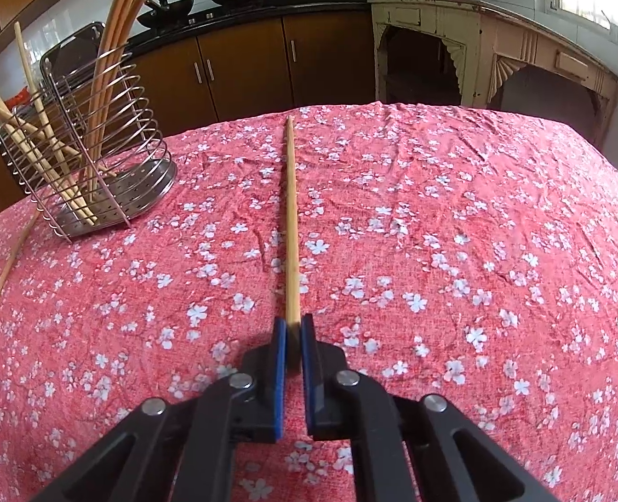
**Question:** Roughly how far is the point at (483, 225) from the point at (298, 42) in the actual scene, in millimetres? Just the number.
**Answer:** 1192

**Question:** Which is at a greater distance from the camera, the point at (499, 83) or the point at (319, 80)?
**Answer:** point at (319, 80)

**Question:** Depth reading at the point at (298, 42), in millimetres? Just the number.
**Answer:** 965

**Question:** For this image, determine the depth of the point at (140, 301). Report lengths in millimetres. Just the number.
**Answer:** 140

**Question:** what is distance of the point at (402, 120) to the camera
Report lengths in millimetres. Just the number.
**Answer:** 267

